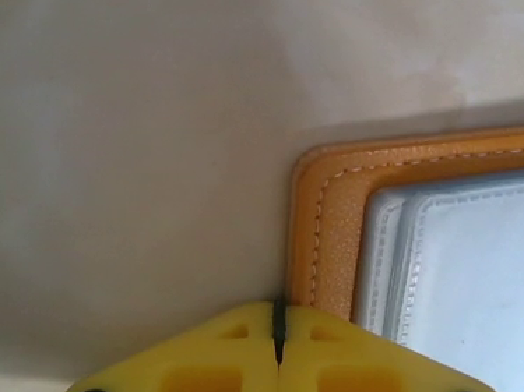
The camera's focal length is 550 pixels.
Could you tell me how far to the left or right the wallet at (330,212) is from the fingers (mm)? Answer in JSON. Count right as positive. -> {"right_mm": 7}
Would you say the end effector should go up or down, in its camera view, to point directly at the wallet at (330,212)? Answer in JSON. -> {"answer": "up"}
